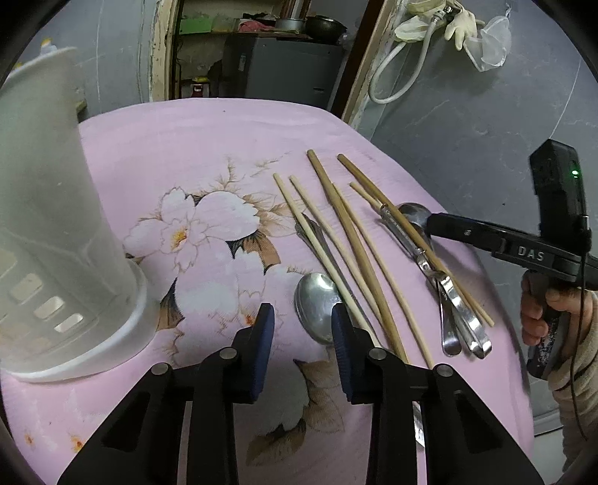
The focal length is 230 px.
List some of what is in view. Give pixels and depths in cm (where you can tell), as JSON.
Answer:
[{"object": "steel spoon", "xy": [316, 306], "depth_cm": 13.0}, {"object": "white utensil holder", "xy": [56, 243]}, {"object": "pink flowered cloth", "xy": [209, 149], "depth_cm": 20.1}]

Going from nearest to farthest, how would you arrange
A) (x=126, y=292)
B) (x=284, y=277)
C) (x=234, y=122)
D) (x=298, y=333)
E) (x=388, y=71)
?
(x=126, y=292)
(x=298, y=333)
(x=284, y=277)
(x=234, y=122)
(x=388, y=71)

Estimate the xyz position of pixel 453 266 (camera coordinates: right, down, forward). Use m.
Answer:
(0.141, 0.014, 0.178)

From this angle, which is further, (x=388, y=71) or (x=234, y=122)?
(x=388, y=71)

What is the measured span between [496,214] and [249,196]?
70.9 cm

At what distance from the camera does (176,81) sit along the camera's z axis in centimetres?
100.8

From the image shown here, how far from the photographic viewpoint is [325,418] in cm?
9.4

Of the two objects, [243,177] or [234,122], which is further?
[234,122]

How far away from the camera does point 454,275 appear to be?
0.172m

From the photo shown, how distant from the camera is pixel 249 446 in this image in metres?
0.075

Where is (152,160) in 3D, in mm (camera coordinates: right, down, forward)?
(-141, -87, 173)

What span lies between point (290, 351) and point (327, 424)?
0.045m

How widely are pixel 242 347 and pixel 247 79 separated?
1096 mm

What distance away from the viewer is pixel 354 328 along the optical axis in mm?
96

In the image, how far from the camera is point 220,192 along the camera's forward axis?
17.0 centimetres

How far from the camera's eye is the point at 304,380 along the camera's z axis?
105 millimetres

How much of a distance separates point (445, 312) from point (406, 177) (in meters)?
0.182

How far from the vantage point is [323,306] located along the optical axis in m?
0.131
